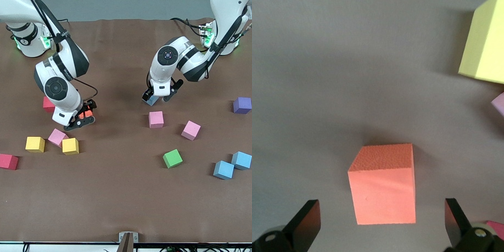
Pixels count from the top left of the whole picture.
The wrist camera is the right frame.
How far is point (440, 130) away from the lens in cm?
23.4

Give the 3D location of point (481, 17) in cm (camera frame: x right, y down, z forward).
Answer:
(8.5, -9.0, 16.6)

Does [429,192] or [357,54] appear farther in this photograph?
[429,192]

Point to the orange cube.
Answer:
(383, 183)

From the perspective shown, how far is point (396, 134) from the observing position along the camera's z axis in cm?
24.3

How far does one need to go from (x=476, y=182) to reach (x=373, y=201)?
132mm

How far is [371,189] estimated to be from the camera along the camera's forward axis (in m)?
0.195

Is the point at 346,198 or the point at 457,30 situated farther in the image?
the point at 346,198

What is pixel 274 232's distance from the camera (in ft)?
0.367

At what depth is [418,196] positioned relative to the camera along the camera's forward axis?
0.864 ft

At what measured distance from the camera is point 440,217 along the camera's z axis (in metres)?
0.268

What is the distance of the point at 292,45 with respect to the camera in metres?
0.230

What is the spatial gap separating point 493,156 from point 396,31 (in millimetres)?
175

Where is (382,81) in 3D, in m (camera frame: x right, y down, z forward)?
(0.006, -0.048, 0.228)

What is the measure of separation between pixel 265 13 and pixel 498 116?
0.874 ft

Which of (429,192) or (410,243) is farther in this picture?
(410,243)

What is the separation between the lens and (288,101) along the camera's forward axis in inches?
9.82

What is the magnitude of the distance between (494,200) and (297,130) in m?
0.254
